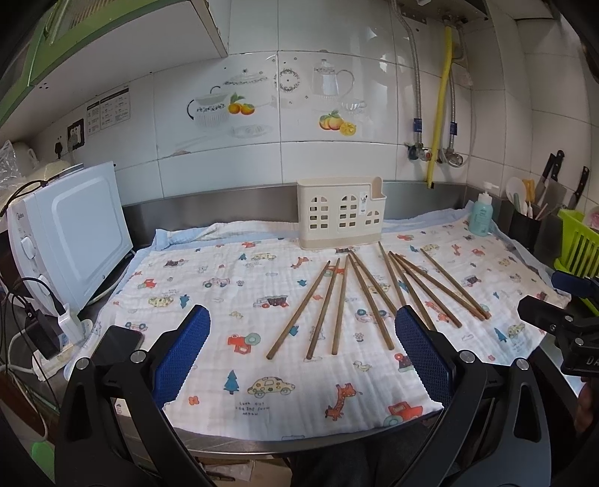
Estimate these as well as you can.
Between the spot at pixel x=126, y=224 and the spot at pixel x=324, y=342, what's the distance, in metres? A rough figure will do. Close to 0.62m.
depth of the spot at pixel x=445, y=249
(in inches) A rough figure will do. Close to 19in.
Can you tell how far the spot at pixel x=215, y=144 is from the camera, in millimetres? Estimated at 510mm.
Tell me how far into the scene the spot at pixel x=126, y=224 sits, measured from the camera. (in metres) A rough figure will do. Roughly 0.52m from the viewpoint.
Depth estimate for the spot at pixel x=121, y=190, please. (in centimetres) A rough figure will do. 50cm or so.
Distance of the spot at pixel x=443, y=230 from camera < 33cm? no
